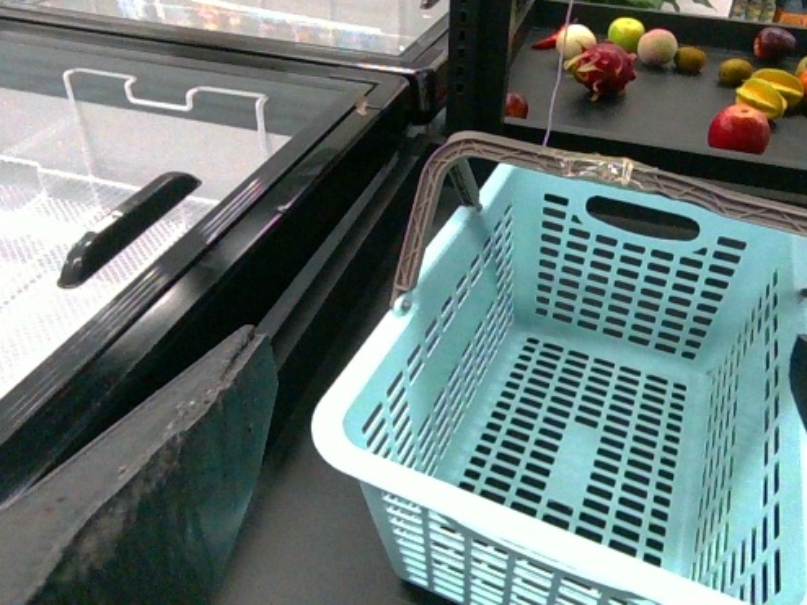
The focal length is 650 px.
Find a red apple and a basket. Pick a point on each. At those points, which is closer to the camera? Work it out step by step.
Red apple: pixel (742, 128), depth ≈ 107.8 cm
Basket: pixel (564, 424), depth ≈ 62.4 cm
Compare the depths: 62.4 < 107.8
Answer: basket
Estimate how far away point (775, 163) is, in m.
0.964
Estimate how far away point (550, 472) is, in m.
0.581
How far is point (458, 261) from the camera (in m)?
0.534
